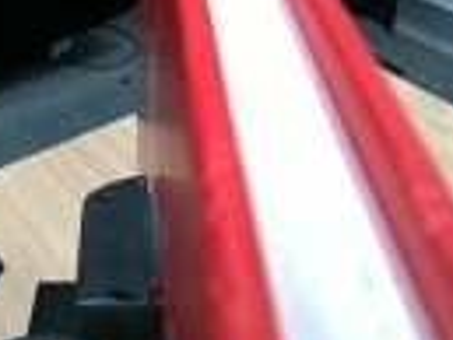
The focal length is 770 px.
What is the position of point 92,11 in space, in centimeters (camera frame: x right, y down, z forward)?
(-29.5, -34.6, 165.9)

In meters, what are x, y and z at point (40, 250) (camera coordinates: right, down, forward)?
(-0.107, 0.046, 0.428)

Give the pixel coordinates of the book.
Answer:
[265, 173]

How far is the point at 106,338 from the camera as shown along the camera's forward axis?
9.0 centimetres

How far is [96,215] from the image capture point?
10.9 cm

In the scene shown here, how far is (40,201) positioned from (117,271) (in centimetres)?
37.9

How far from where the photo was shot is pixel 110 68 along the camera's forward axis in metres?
1.792

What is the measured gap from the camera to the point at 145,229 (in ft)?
0.352

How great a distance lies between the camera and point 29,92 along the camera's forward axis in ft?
5.618

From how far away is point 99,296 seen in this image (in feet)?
0.300

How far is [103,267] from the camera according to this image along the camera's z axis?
9.7 cm

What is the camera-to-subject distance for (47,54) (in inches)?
72.46
